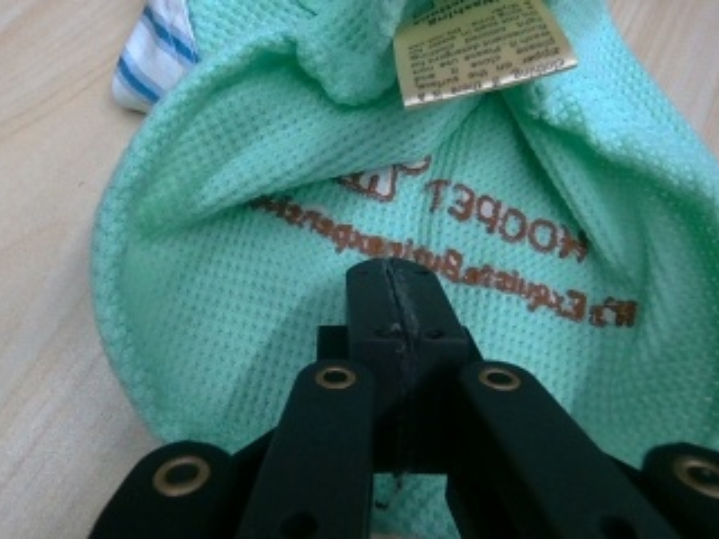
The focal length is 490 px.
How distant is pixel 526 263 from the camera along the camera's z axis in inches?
4.02

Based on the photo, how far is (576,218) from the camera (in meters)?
0.106

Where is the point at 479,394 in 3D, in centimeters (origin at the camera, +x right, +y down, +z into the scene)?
(1.7, 1.7, 6.8)

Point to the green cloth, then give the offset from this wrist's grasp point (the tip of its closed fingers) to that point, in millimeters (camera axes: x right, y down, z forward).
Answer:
(228,259), offset (-32, -10, -18)

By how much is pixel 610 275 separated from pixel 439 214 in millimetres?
38

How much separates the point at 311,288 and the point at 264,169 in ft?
0.083

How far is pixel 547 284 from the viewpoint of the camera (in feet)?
0.333

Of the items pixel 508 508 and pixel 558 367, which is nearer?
pixel 508 508

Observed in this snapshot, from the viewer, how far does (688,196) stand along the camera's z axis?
93 millimetres

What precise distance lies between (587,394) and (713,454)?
0.130 feet

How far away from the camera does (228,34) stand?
0.347 feet

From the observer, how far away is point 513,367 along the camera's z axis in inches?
2.92

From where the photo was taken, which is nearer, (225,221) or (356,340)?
(356,340)

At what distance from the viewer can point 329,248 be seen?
100mm

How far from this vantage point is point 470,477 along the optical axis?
2.70 inches

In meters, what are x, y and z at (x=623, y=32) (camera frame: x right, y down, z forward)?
(0.085, -0.077, 0.159)

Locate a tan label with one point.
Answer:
[484,46]

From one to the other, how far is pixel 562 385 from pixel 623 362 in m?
0.013

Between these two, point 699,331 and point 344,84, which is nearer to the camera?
point 699,331
